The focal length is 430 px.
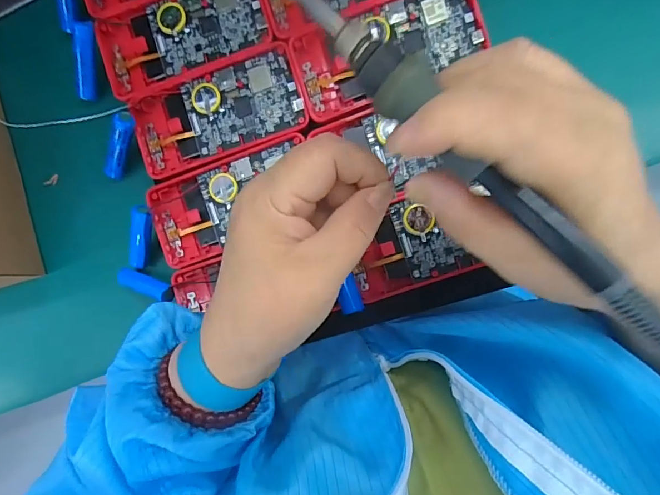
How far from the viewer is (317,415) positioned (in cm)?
25.0

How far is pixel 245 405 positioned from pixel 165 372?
0.154 feet

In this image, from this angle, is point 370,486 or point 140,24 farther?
point 140,24

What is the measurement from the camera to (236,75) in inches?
12.27

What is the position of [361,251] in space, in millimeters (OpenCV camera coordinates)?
(13, 3, 188)

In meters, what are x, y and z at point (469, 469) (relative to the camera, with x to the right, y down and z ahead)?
(0.067, 0.109, 0.201)

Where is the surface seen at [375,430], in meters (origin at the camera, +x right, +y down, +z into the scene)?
(0.024, 0.101, 0.224)

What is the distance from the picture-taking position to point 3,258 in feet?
0.98

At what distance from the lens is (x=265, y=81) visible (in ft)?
1.02

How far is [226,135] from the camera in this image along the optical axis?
31.1cm

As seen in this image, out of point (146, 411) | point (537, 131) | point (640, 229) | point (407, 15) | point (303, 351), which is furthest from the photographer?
point (303, 351)

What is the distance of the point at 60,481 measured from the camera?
9.33 inches

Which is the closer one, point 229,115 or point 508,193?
point 508,193

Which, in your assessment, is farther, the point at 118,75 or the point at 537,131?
the point at 118,75

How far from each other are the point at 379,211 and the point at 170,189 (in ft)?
0.60

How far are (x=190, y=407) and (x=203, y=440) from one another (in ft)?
0.06

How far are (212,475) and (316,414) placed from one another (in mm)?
71

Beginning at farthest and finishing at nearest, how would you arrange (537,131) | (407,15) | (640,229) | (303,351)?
(303,351)
(407,15)
(640,229)
(537,131)

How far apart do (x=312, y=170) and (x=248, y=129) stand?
0.15 m

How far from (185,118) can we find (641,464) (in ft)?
1.08

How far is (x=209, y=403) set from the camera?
0.691ft

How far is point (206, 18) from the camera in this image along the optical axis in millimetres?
317

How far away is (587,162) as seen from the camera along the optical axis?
0.14 m
